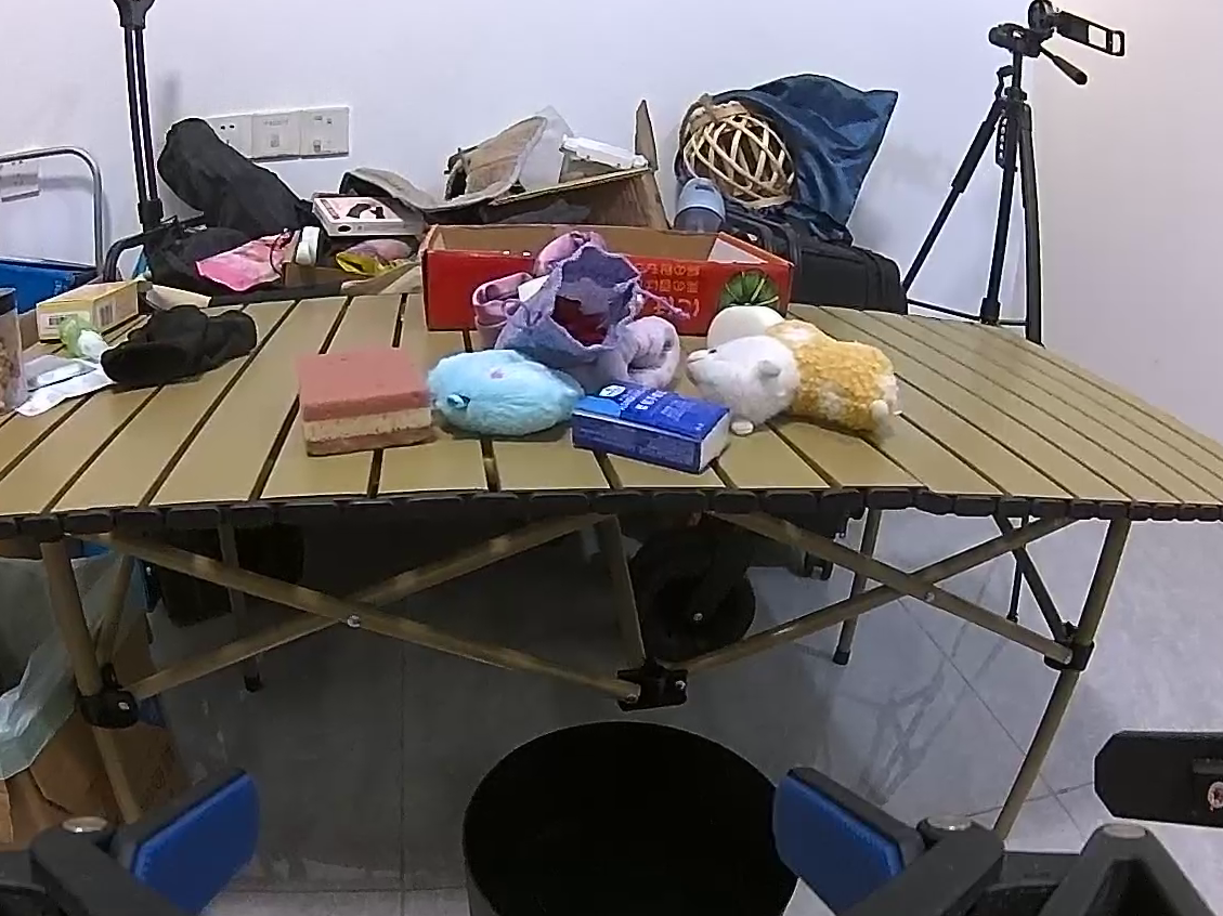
If the light blue plush toy at [503, 390] slid steadily leftward across the picture while the yellow fluffy plush toy at [838, 379] stayed put, would their side-to-side gap shrink at first? Return JSON.
Answer:
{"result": "no"}
On a centred gripper, which side is a bumper pad against the yellow fluffy plush toy at [838, 379] least needed, left or right? Return JSON.
Answer:
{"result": "left"}
Drawing a vertical line through the light blue plush toy at [503, 390], how many of the white plush toy at [746, 375] and the light blue plush toy at [503, 390] lie strictly to its right in the picture: none or one? Return JSON.
Answer:
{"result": "one"}
